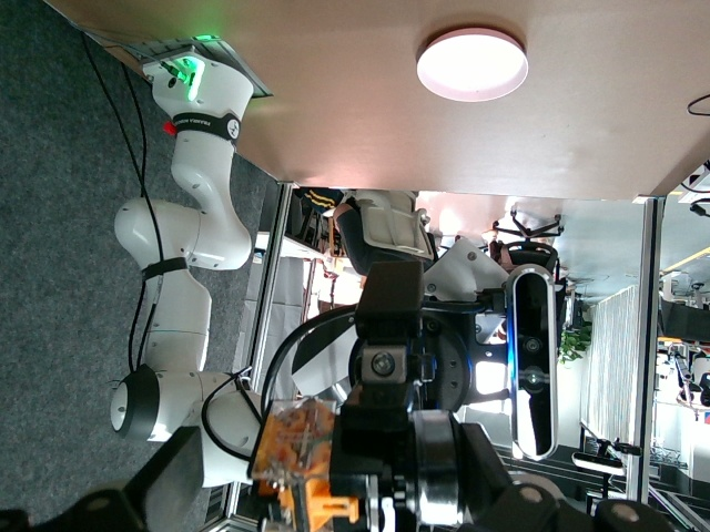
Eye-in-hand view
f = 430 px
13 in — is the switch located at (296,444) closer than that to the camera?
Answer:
yes
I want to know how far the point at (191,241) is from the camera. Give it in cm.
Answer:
Depth: 76.8 cm.
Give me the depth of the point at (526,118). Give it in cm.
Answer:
About 90.9 cm.
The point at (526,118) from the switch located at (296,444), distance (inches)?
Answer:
It's about 36.7 in.
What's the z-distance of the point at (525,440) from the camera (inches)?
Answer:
I'd say 9.8 in.
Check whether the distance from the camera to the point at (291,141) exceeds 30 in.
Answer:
yes
